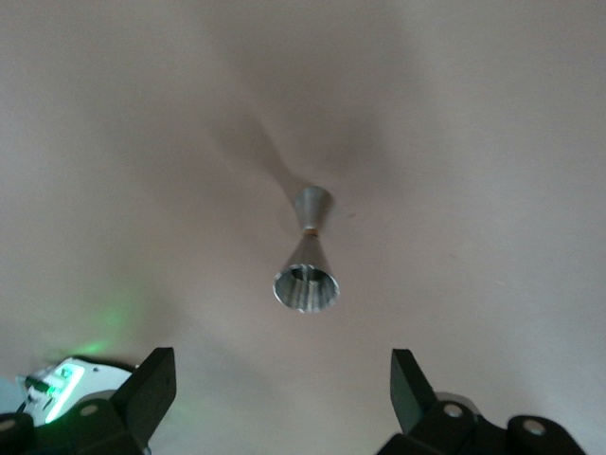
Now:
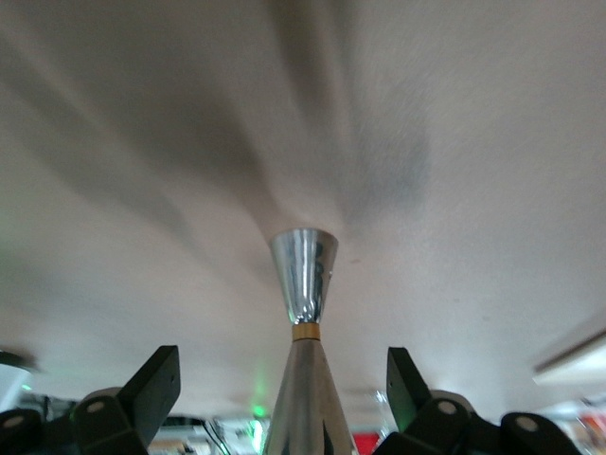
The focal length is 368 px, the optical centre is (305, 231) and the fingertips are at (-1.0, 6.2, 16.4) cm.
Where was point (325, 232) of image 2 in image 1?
[324, 190]
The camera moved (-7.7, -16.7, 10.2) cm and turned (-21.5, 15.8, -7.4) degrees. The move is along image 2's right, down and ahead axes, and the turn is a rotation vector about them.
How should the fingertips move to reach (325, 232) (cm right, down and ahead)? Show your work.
Match in image 1: (324, 190)
Lens distortion: small
With the camera's turn undone = (324, 190) rotated by (21.5, -15.8, 7.4) degrees = (232, 29)
Disparity in y = 29 − 232 = -203 px
Pixels from centre = 29 − 231 = -202 px
Depth = (focal length × move down − pixels from centre × move ahead) / disparity = (368 × (-16.7) − (-202) × 10.2) / (-203) = (-6145.6 − (-2060.4)) / (-203) = -4085.2 / (-203) = 20.1 cm
Right of the camera = (x − centre x) × depth / focal length = (325 − 305) × 20.1 / 368 = 1.1 cm
Down from the camera = (y − centre y) × depth / focal length = (232 − 231) × 20.1 / 368 = 0.1 cm
Offset = (right, down, depth) − fingertips = (1.1, 0.1, 20.1) − (-1.0, 6.2, 16.4) = (2.1, -6.1, 3.7) cm
Between the fingers? no
